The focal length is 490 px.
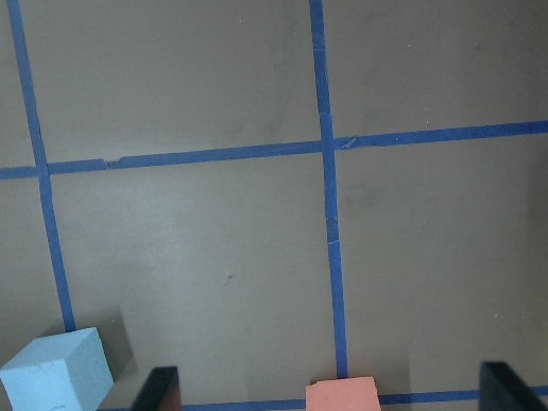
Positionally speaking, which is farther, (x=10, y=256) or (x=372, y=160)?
(x=10, y=256)

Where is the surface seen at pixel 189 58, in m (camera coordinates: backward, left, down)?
(-0.401, 0.068, -0.119)

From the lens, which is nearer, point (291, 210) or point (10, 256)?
point (291, 210)

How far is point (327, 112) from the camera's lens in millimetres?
402

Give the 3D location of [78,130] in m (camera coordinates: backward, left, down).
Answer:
(-0.421, 0.165, -0.064)

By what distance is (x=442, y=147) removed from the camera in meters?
0.402

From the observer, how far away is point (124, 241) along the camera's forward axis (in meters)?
0.441

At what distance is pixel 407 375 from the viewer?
0.450 metres

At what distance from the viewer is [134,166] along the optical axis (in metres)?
0.425

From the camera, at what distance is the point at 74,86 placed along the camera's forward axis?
16.27 inches

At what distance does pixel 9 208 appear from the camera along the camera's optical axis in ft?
1.451

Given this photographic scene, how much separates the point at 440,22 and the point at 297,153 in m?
0.152

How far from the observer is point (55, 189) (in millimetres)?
435

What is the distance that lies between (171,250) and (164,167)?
0.242 feet

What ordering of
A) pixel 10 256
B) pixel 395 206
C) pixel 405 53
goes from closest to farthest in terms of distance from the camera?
pixel 405 53
pixel 395 206
pixel 10 256

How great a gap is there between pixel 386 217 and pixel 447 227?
2.09 inches

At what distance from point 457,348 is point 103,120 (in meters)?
0.368

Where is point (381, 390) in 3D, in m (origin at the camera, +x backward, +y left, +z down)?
(-0.455, -0.099, 0.170)

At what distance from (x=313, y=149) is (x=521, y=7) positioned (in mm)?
194

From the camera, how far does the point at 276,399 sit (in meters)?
0.465

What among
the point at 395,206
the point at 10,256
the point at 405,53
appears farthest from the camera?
the point at 10,256

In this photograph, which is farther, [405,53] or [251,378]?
[251,378]

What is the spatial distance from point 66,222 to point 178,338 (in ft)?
0.474
